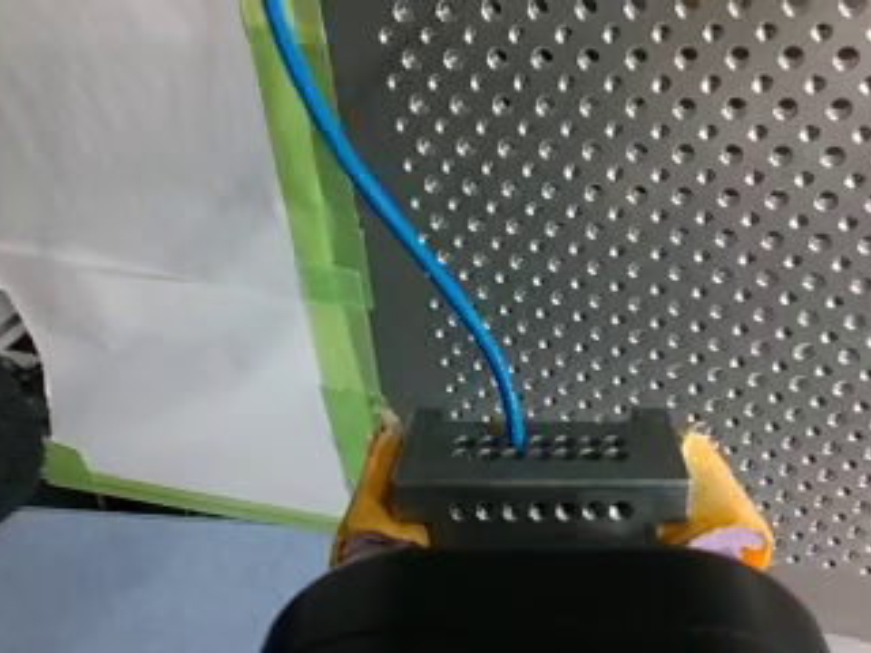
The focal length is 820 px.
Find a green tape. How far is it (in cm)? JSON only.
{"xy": [327, 273], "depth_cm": 45.2}
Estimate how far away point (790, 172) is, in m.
0.346
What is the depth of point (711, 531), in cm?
11.1
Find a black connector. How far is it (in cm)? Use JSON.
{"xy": [540, 463], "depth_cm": 11.4}
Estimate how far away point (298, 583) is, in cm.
65.5
